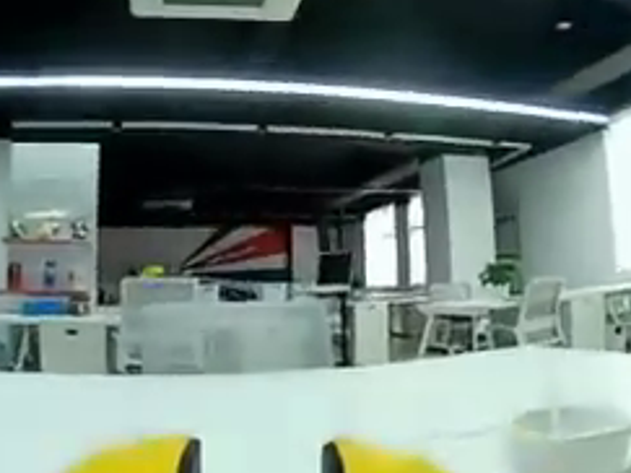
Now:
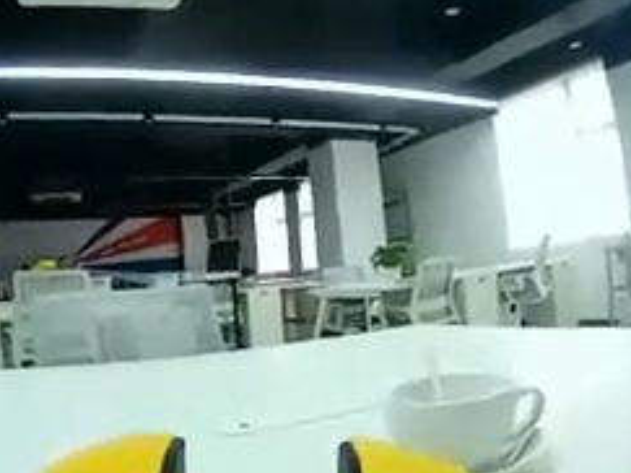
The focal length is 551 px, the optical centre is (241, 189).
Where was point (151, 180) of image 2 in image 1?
[263, 190]
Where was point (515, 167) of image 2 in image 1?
[624, 185]
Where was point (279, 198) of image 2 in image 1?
[389, 212]
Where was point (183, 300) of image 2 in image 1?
[291, 312]
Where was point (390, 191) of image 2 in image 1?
[501, 207]
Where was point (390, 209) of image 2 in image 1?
[501, 225]
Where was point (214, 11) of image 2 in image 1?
[326, 24]
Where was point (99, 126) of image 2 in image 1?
[212, 136]
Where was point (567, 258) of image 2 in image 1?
out of view
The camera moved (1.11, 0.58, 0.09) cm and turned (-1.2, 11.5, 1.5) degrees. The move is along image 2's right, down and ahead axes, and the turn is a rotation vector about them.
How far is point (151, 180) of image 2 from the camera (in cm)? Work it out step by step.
Match in image 1: (263, 190)
Lens distortion: small
Without the rotation = (263, 190) rotated by (1.2, -11.5, -1.5) degrees = (151, 179)
Shift in y = 179 − 180 = -1 px, too small to triangulate
Estimated depth ≈ 578.6 cm
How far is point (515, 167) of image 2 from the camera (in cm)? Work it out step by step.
Match in image 1: (624, 185)
Lens distortion: too large to triangulate
Estimated depth ≈ 556.5 cm
